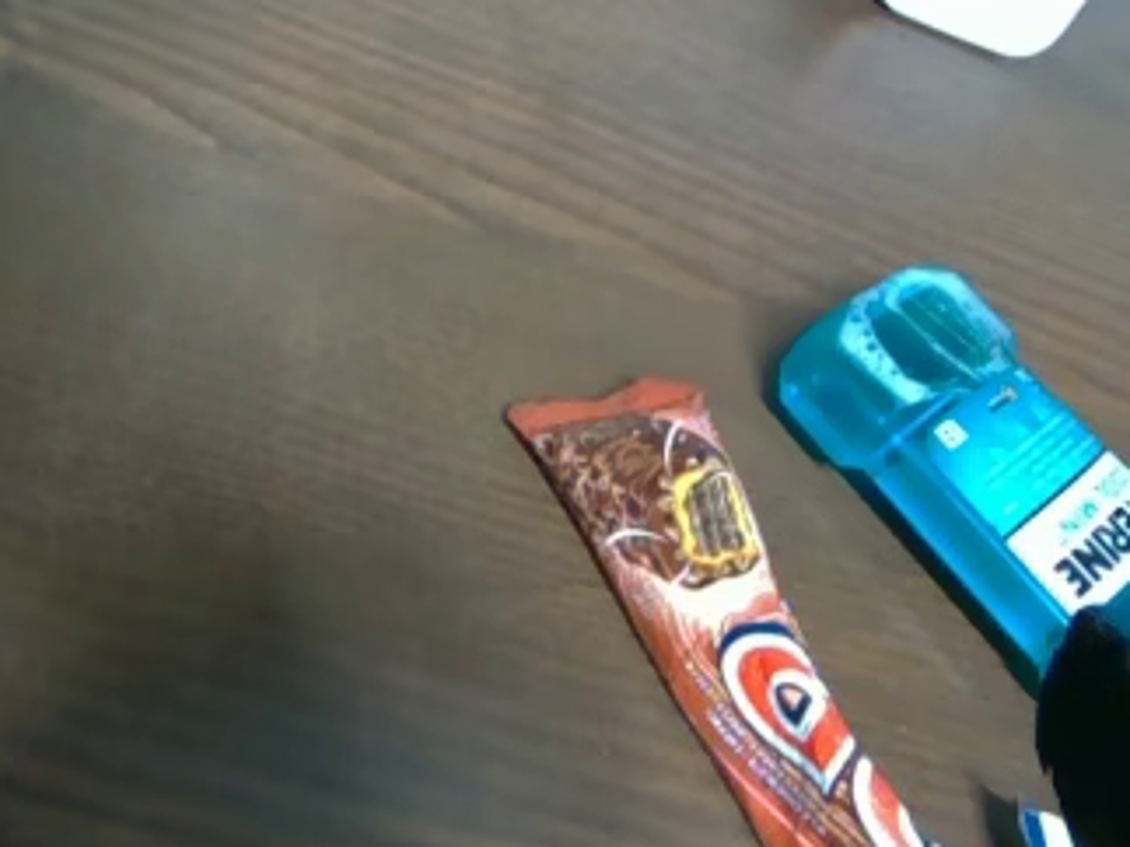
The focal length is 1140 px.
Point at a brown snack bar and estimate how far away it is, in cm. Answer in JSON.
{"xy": [631, 456], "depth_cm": 26.6}
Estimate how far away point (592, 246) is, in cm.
33.5
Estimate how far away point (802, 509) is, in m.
0.298
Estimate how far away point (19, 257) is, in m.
0.265
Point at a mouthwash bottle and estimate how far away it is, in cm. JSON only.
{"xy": [918, 404], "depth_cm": 29.0}
